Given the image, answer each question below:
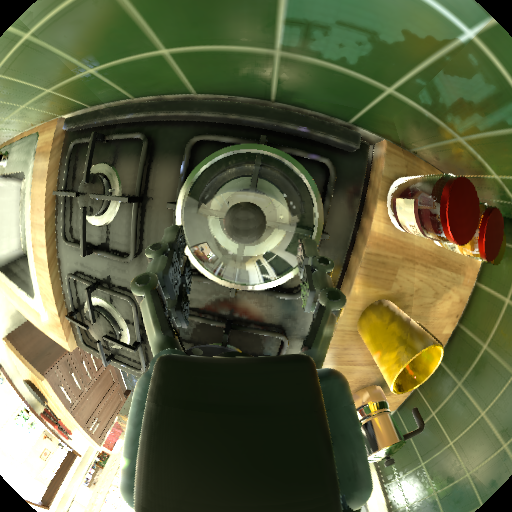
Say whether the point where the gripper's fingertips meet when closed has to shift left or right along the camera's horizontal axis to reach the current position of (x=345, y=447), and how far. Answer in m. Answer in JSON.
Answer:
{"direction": "right", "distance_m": 0.032}

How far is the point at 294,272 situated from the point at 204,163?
0.558ft

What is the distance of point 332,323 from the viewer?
0.089 m

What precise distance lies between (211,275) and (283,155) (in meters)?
0.169

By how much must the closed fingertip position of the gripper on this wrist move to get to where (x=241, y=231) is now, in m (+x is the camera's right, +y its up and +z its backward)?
(-0.004, 0.021, -0.043)

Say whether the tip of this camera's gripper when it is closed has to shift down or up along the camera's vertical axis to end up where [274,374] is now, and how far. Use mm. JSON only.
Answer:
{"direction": "down", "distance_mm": 22}

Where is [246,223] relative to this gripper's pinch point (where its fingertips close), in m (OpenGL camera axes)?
(0.001, 0.028, -0.041)

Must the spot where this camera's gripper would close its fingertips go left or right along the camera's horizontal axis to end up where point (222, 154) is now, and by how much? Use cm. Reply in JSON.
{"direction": "left", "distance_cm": 2.9}

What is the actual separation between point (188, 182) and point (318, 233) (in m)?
0.166

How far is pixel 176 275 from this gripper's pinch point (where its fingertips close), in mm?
54

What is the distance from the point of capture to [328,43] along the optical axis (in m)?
0.086

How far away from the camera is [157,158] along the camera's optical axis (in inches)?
10.34

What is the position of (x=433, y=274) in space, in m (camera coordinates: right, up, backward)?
(0.330, -0.034, -0.275)

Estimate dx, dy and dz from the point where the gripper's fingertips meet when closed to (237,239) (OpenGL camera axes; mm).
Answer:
(-8, 14, -46)

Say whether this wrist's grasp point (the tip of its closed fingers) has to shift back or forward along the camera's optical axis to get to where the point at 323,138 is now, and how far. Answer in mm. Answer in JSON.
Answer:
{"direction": "forward", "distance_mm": 84}

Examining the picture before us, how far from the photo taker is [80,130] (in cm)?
24.1

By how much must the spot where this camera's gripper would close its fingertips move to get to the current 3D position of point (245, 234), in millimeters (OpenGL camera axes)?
(0, 18, -44)

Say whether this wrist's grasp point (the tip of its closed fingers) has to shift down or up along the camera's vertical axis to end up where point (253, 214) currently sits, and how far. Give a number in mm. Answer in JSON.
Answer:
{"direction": "up", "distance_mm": 36}

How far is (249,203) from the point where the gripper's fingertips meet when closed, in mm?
60

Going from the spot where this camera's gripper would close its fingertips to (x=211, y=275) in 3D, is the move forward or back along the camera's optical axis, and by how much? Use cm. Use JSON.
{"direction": "forward", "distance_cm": 10.5}
